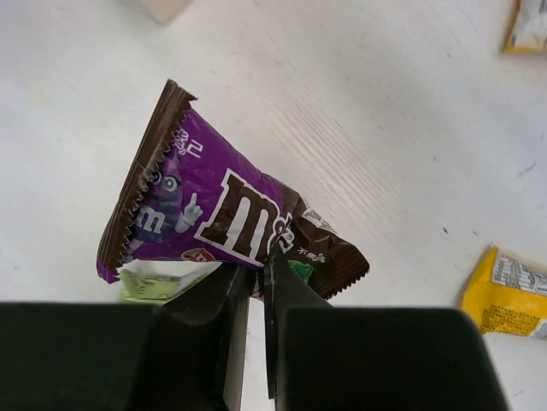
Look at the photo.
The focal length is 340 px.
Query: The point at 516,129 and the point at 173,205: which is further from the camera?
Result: The point at 516,129.
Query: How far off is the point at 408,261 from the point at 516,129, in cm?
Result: Approximately 11.6 cm.
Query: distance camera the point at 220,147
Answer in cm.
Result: Approximately 10.1 cm.
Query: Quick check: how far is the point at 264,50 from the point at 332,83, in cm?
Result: Approximately 5.0 cm.
